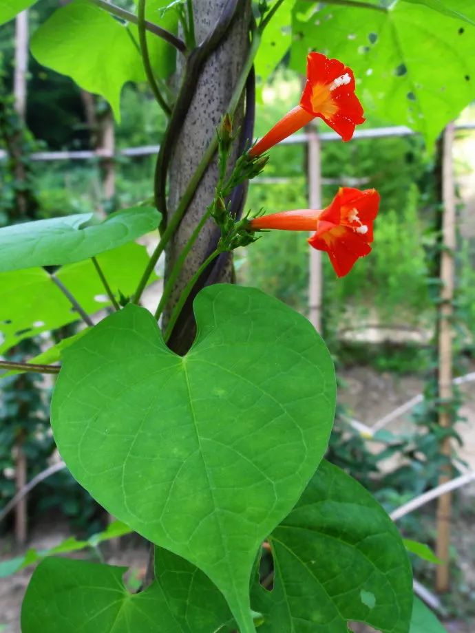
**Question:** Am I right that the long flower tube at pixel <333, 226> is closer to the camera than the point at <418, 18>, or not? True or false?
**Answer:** True.

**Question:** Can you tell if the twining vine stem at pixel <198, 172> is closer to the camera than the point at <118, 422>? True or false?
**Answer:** False.

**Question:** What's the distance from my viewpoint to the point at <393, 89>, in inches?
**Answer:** 13.7 inches.

